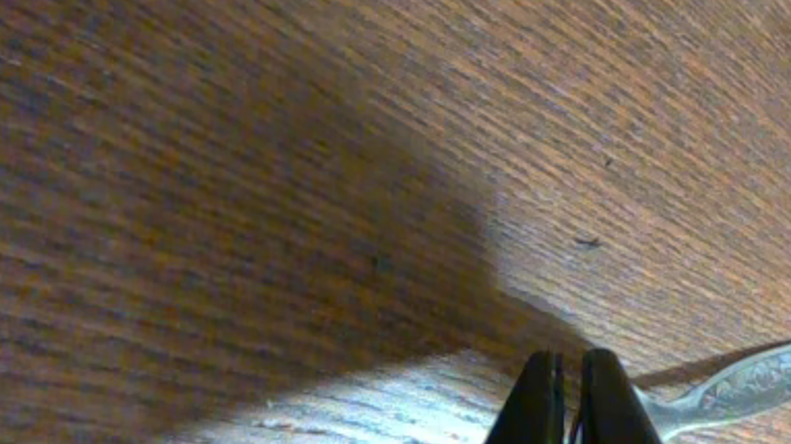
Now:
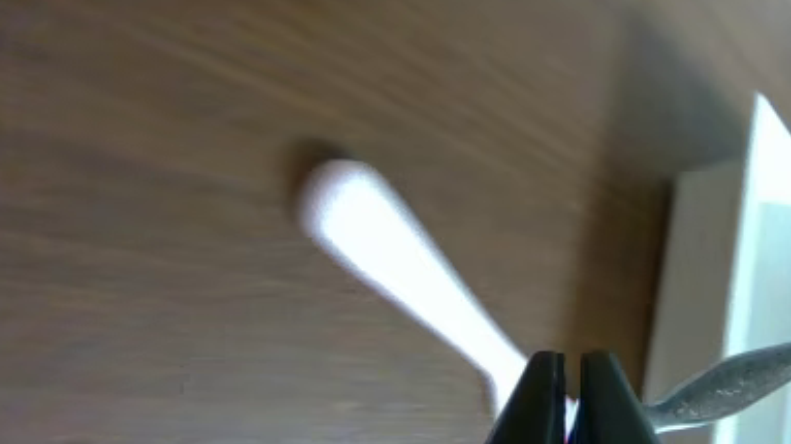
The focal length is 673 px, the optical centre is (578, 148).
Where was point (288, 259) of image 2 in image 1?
[786, 96]
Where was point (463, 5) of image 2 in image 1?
out of view
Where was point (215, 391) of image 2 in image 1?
[706, 220]
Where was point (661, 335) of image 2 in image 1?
out of view
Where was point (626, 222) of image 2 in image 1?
out of view
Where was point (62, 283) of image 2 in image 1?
[627, 50]
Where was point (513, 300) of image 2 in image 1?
out of view
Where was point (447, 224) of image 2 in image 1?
out of view
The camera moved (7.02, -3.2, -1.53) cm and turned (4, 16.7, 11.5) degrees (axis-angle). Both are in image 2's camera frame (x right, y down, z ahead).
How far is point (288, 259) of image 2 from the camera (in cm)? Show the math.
Match in image 1: (786, 96)
Lens distortion: small
With the camera's turn undone = (786, 96) rotated by (-4, -16.7, -11.5) degrees = (575, 125)
Parallax in x = 575 - 288 = 287 px
Pixels from centre = 575 - 578 = -3 px
Depth = (focal length * move right - pixels from centre * move ahead) / parallax = (673 * 7.02 - (-3) * (-1.53)) / 287 = (4724.46 - 4.59) / 287 = 4719.87 / 287 = 16.4 cm
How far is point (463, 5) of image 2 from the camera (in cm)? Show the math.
Match in image 1: out of view, so can't triangulate
Depth by eye ≈ 21.5 cm
